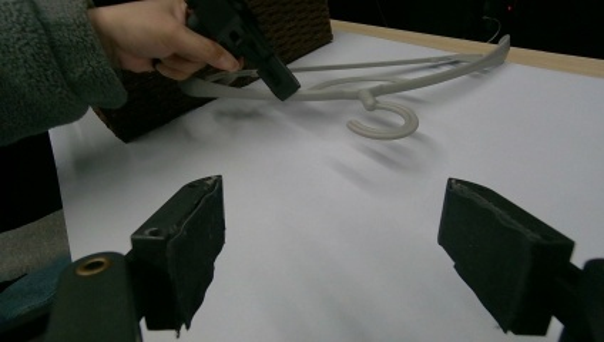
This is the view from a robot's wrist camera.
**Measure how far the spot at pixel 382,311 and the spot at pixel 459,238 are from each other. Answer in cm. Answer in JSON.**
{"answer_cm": 11.6}

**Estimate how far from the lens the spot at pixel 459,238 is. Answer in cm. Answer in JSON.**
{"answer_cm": 8.7}

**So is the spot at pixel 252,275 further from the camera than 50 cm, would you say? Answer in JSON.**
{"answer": false}

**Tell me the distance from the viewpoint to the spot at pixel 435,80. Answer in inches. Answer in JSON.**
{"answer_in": 13.1}

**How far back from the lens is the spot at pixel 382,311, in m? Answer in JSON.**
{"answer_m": 0.183}

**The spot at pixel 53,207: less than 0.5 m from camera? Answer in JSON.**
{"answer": false}

